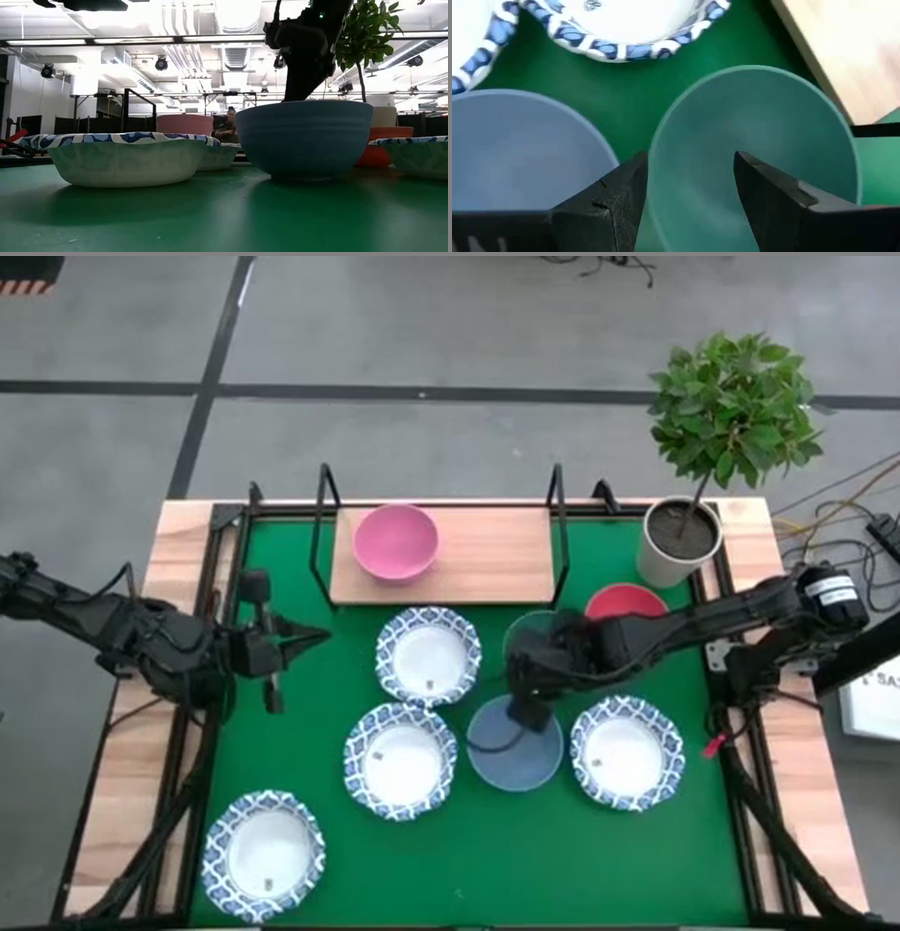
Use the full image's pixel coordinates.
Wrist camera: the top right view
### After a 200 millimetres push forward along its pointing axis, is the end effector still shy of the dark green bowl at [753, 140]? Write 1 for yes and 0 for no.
0

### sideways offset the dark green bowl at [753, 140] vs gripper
right by 58 millimetres

